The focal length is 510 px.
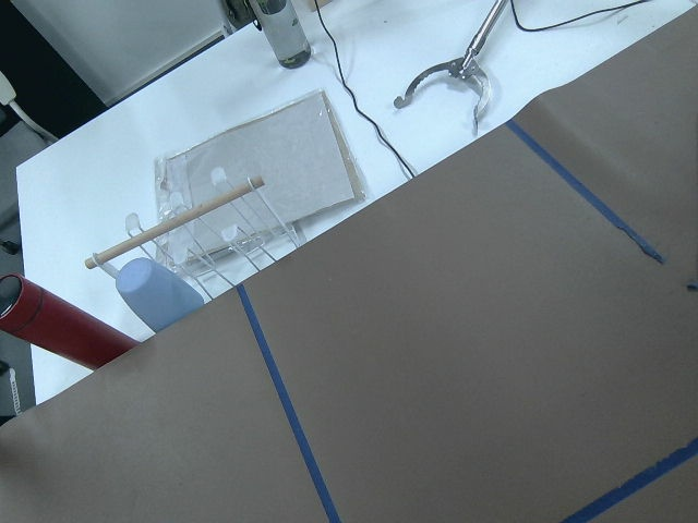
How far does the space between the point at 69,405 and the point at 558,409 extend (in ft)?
1.876

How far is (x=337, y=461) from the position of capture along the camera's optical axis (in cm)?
50.6

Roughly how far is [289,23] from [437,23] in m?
0.273

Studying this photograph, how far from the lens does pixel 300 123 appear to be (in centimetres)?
90.2

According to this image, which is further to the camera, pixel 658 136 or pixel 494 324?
pixel 658 136

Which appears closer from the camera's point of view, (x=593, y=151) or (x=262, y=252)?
(x=593, y=151)

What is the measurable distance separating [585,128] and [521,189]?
11.2cm

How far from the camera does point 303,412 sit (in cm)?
54.1

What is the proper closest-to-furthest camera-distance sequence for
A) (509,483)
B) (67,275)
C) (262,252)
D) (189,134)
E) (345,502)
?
(509,483), (345,502), (262,252), (67,275), (189,134)

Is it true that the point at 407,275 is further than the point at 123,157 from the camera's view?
No

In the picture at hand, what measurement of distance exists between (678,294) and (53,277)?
0.939 meters

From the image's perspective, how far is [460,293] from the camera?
1.816ft

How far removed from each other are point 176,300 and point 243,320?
0.326 feet

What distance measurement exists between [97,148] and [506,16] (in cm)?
83.7

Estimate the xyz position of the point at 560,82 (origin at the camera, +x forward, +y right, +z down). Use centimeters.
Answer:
(78.9, 32.8, -28.4)

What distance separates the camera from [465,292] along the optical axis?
0.553m

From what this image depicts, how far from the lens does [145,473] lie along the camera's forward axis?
56.0 cm

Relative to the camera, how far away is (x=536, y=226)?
0.565 m

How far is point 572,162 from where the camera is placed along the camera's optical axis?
0.591m

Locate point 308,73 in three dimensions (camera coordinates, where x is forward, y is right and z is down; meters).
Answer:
(0.972, -0.079, -0.366)

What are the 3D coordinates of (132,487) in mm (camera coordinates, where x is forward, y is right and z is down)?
(557, -239, 246)

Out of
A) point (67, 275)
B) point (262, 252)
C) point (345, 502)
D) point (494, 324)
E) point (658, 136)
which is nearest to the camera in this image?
point (345, 502)

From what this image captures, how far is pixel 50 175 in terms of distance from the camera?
3.458 ft
